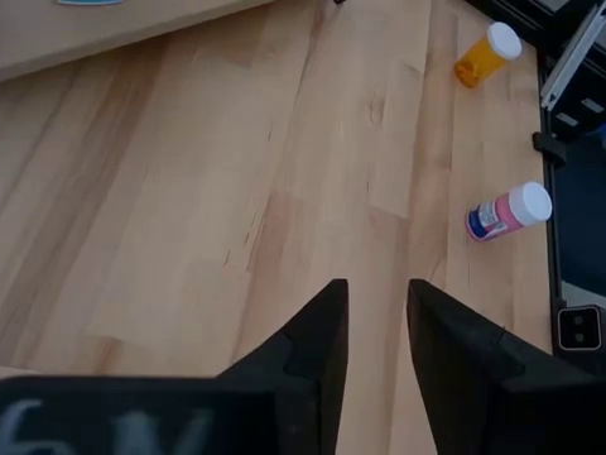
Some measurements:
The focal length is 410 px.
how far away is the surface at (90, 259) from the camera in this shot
Estimated at 282 mm.
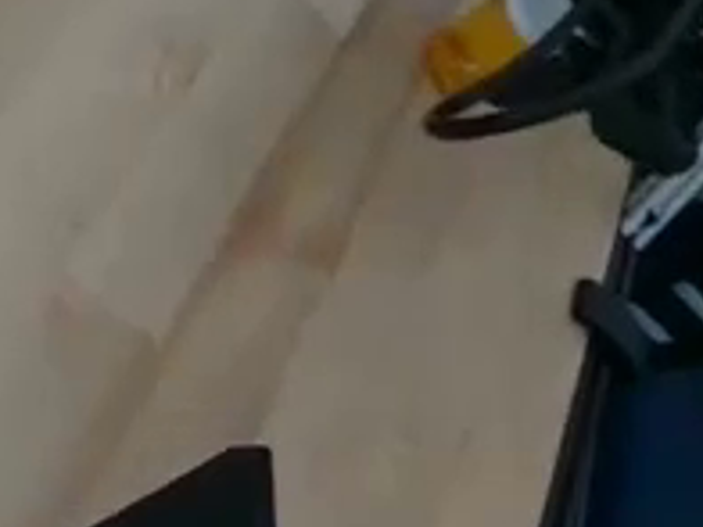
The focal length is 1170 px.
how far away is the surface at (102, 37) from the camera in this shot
Estimated at 453 mm.
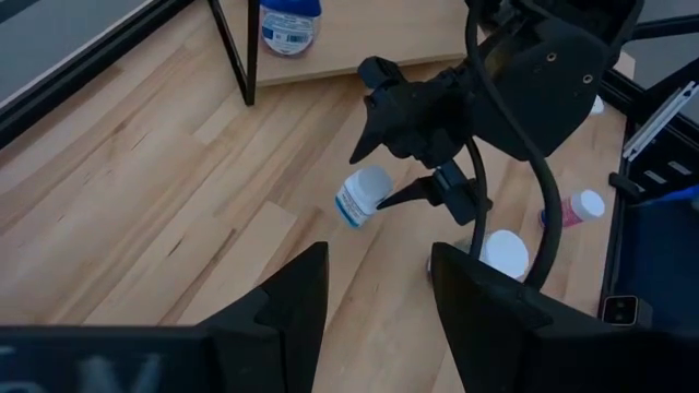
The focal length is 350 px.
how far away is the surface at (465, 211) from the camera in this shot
Estimated at 296 mm.
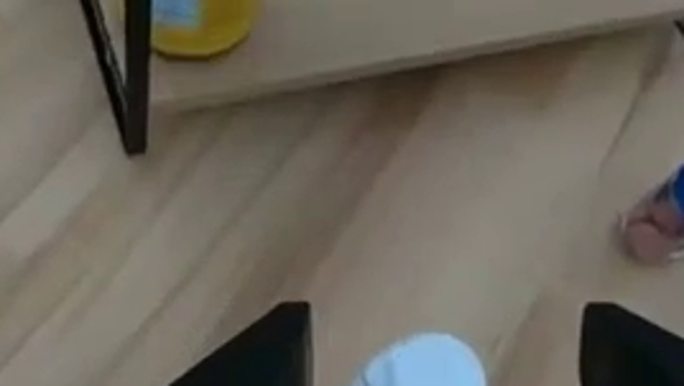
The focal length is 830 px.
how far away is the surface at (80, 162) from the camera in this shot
Estimated at 433 mm.
